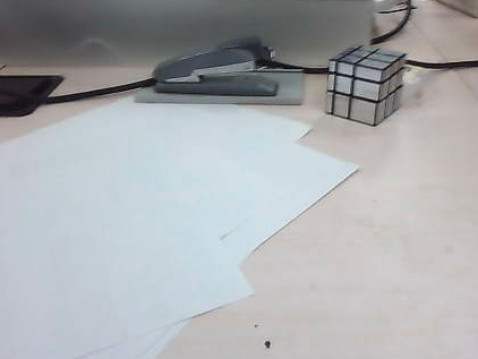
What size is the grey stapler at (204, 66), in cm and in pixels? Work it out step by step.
True size ≈ 11.0 cm
Edge pixels: (158, 66), (257, 66)
Size in the image = 257 − 158 = 99 px
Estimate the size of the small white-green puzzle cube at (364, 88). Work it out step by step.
True size ≈ 7.9 cm
Edge pixels: (361, 122), (368, 46)
Size in the image = √((368 − 361)² + (122 − 46)²) = 76 px
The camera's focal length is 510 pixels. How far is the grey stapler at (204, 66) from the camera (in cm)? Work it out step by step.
Distance = focal length × true size / size in the image = 510 × 11.0 / 99 = 56.7 cm
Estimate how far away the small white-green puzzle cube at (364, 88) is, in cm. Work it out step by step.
Distance = focal length × true size / size in the image = 510 × 7.9 / 76 = 53.0 cm
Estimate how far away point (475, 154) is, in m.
0.455
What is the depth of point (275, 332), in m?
0.286
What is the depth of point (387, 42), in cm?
73.5
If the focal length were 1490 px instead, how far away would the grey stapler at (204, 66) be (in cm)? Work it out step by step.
Distance = focal length × true size / size in the image = 1490 × 11.0 / 99 = 165.6 cm
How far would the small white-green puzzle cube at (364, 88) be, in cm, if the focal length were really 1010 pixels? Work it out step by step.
Distance = focal length × true size / size in the image = 1010 × 7.9 / 76 = 105.0 cm
